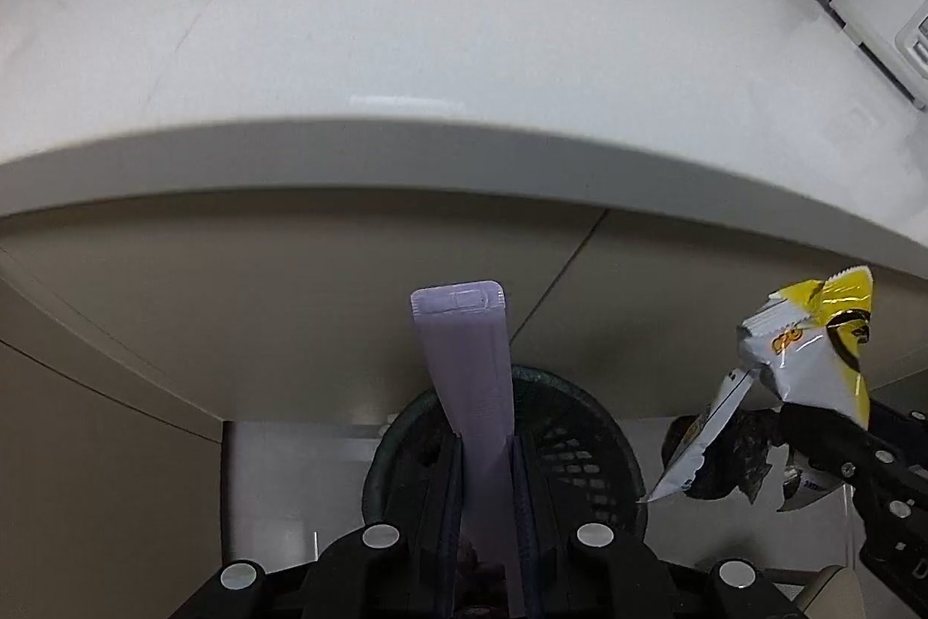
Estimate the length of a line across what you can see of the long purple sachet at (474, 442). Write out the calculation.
Actual span ≈ 8.3 cm
Endpoints: (456, 284), (488, 565)
Span in pixels = √((488 − 456)² + (565 − 284)²) = 283 px
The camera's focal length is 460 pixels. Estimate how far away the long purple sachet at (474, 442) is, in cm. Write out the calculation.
Depth = focal length × actual span ÷ span in pixels = 460 × 8.3 ÷ 283 = 13.5 cm
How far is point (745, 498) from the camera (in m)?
1.017
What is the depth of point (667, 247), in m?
0.260
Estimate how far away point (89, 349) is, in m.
0.347
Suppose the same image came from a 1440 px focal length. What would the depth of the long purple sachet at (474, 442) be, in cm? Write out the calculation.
Depth = focal length × actual span ÷ span in pixels = 1440 × 8.3 ÷ 283 = 42.2 cm
